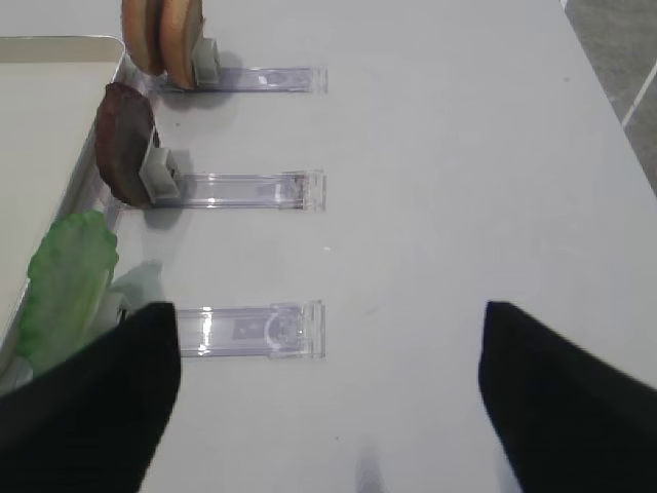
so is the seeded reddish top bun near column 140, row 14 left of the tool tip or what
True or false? True.
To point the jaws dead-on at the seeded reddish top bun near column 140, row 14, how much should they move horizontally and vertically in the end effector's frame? 15.3 cm left, 8.0 cm up.
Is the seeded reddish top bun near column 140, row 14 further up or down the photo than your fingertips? Up.
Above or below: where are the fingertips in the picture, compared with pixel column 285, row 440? Above.
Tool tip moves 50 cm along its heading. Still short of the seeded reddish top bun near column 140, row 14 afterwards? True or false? False.
